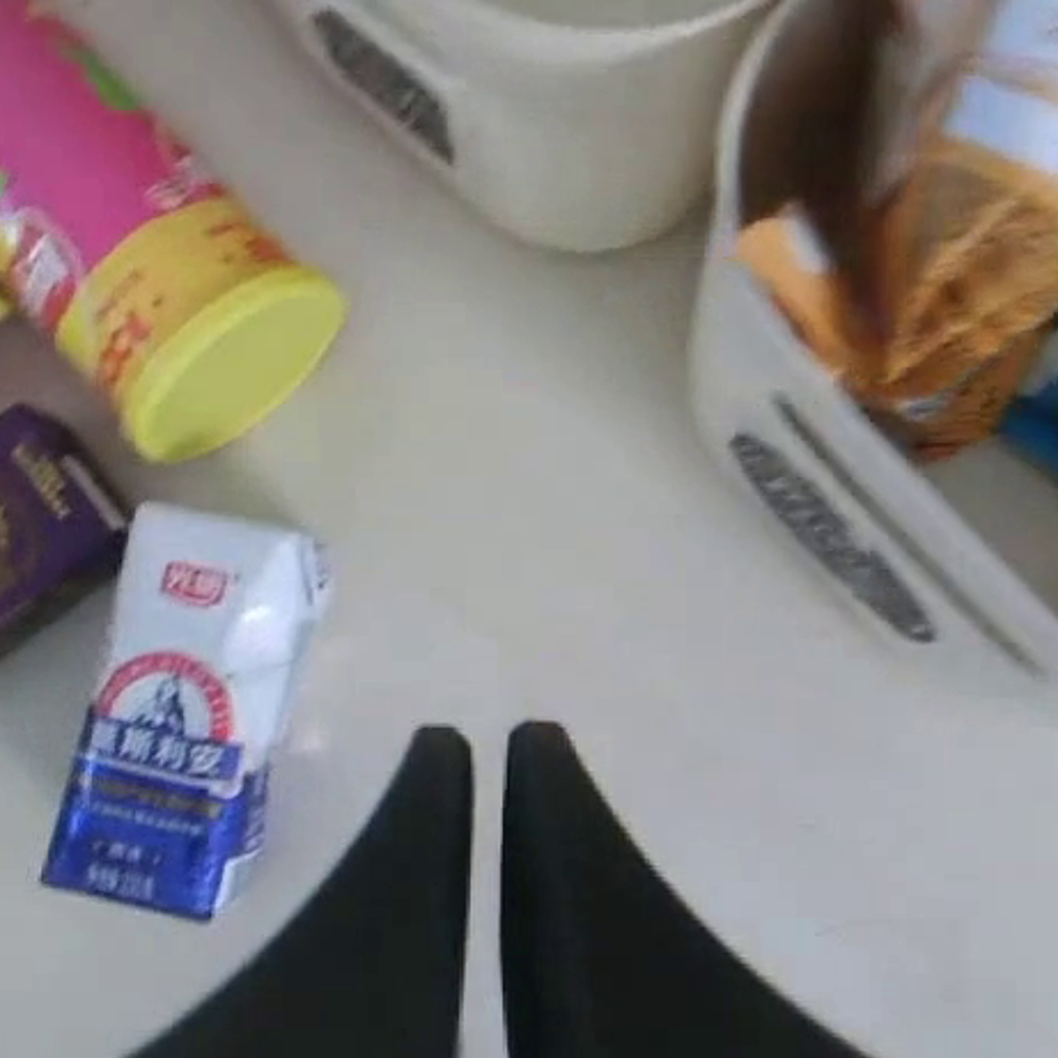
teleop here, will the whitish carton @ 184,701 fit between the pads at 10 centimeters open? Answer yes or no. Yes
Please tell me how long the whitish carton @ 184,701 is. 9.7 centimeters.
